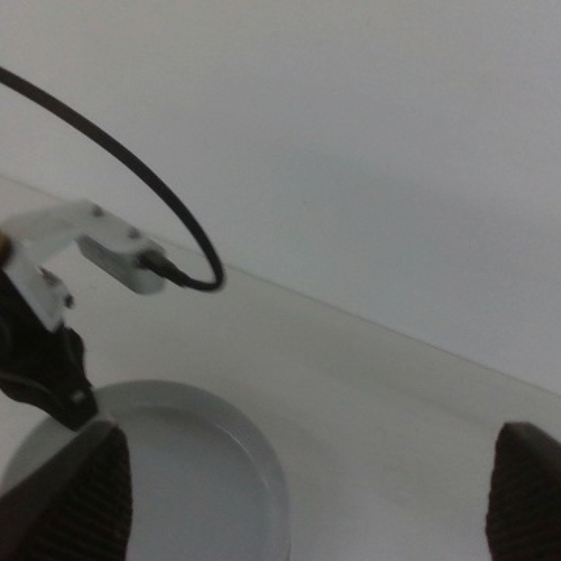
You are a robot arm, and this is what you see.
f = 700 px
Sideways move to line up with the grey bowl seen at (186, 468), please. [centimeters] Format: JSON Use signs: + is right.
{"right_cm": -7.8}
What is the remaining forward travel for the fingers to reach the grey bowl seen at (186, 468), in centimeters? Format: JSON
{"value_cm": 35.0}
